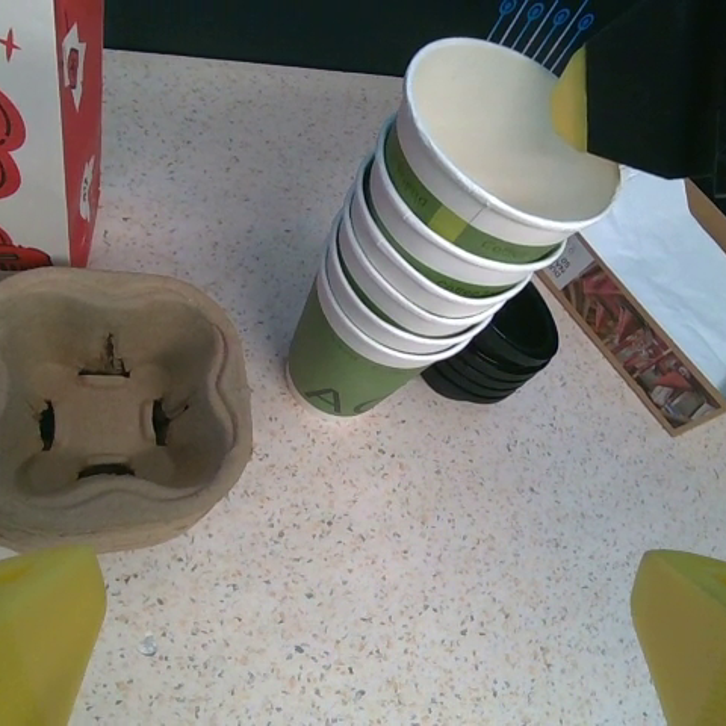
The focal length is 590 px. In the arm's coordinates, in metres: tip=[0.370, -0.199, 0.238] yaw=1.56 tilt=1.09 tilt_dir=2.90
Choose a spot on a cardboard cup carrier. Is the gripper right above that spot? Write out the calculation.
Cardboard cup carrier: at (71, 416)
Spot straight below the gripper: (173, 679)
Error right in the image ~ -0.067 m
Error up in the image ~ 0.092 m
Image right, in the arm's axes = (cos(yaw), sin(yaw)) = (cos(1.56), sin(1.56)) = (0.011, 1.000)
Image up, in the arm's axes = (-sin(yaw), cos(yaw)) = (-1.000, 0.011)
Move = error right * image right + error up * image up = -0.067 * (0.011, 1.000) + 0.092 * (-1.000, 0.011) = (-0.093, -0.066) m
Goal = tip + move = (0.370, -0.199) + (-0.093, -0.066) = (0.277, -0.265) m
Distance to move = sqrt((-0.093)**2 + (-0.066)**2) = 0.114 m
Lined up (within 0.02 m)? 0.114 >= 0.02, so no
